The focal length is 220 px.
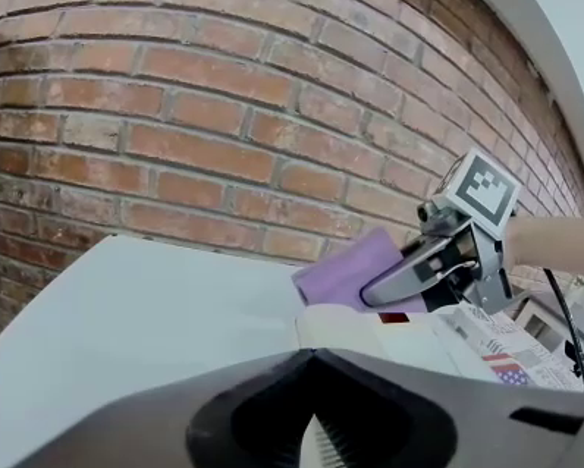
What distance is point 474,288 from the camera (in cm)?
18.0

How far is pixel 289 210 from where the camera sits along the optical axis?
1.226 ft

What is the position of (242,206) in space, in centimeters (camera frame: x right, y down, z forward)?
(-8.0, -4.5, 35.6)

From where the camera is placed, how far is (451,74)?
0.33 metres

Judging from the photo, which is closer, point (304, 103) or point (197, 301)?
point (197, 301)

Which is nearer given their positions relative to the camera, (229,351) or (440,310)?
(229,351)

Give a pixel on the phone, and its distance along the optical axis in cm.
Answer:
(393,319), 19.0 cm

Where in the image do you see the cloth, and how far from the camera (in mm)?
(347, 275), 220 mm

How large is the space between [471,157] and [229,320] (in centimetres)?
30.6

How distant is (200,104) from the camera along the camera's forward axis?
0.950 ft

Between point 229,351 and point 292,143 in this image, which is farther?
point 292,143

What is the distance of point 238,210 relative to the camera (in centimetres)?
35.7

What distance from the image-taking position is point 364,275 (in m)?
0.22

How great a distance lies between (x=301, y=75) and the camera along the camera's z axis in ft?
0.98

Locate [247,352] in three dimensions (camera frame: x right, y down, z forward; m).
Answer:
(-0.046, 0.119, 0.205)

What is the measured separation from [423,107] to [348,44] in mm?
181

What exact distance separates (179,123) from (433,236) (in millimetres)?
366

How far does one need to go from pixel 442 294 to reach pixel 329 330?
0.17 m

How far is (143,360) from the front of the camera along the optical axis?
0.16 metres
